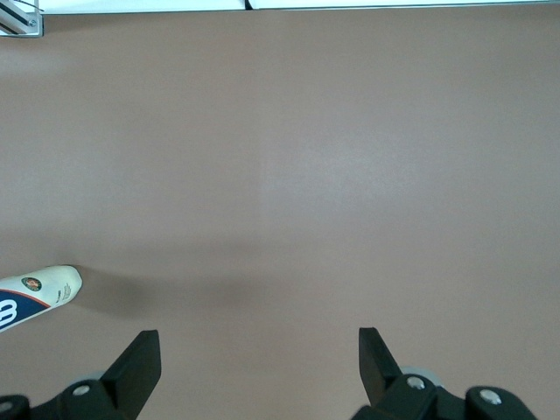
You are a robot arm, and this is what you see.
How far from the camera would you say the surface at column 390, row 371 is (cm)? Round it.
11 centimeters or so.
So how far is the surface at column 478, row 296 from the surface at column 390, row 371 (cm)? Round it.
~61 centimeters
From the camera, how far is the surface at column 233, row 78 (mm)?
618 millimeters.
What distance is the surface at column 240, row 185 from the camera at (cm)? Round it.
Its depth is about 63 centimeters.
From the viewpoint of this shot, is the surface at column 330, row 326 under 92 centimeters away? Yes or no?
yes
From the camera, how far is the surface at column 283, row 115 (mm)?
The surface at column 283, row 115 sits about 618 millimeters away.
